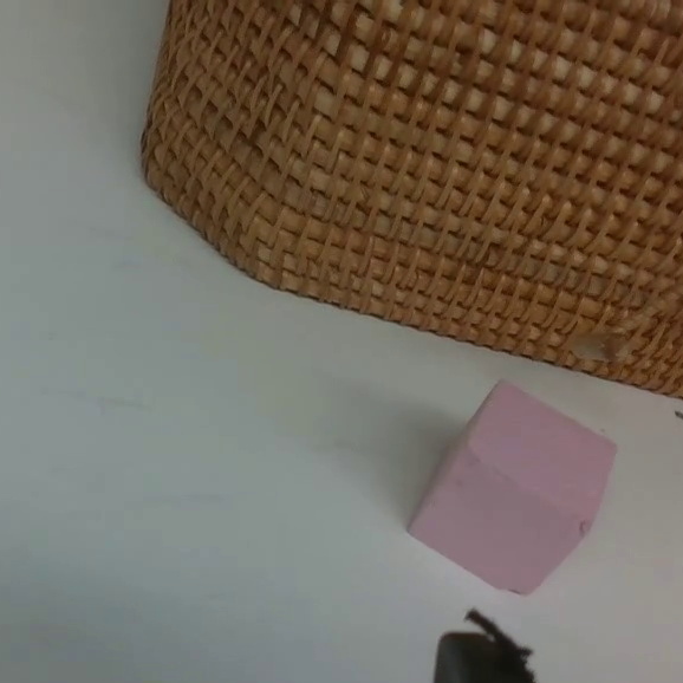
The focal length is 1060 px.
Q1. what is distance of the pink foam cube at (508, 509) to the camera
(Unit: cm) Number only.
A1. 25.6

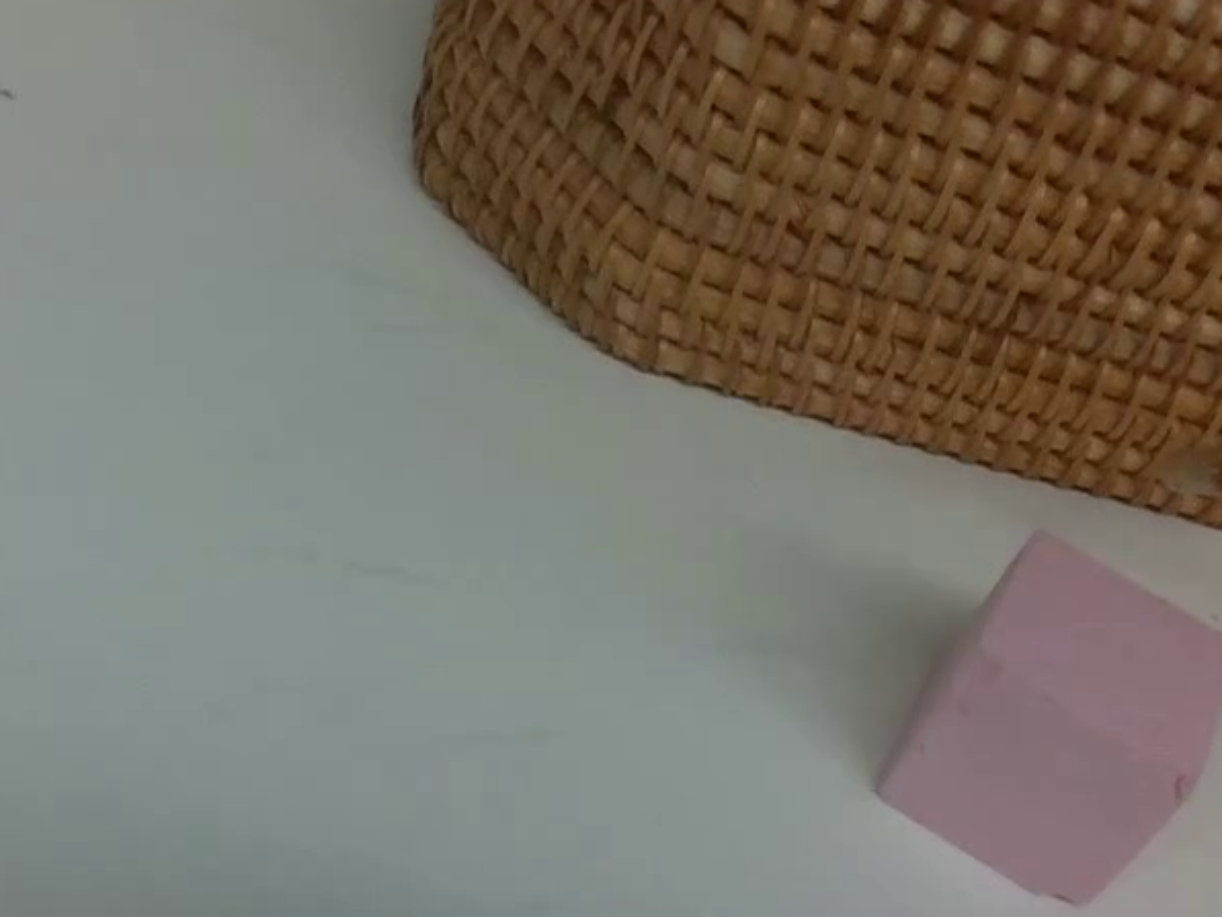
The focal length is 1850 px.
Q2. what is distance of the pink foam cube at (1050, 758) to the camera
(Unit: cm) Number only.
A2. 25.6

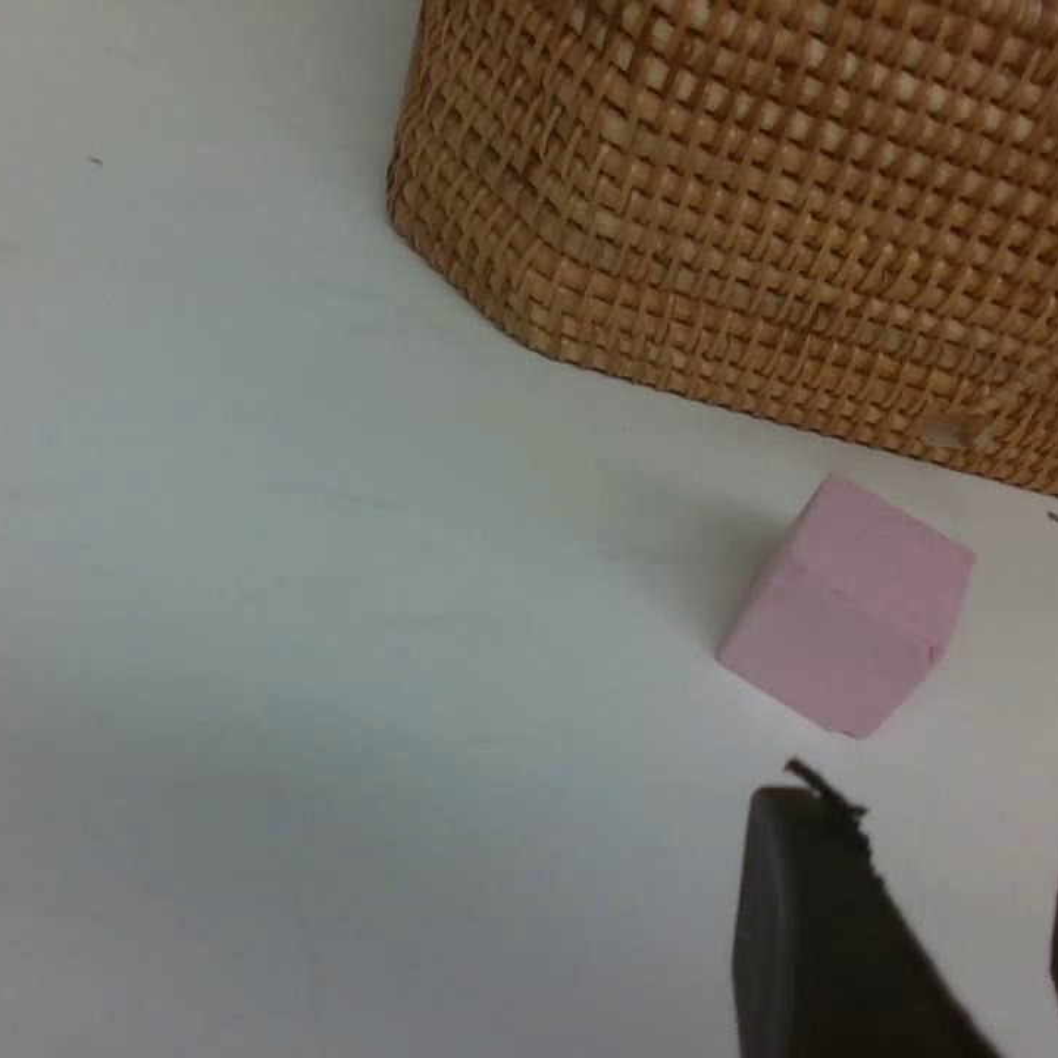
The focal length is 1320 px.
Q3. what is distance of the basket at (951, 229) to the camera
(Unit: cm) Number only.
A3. 30.2

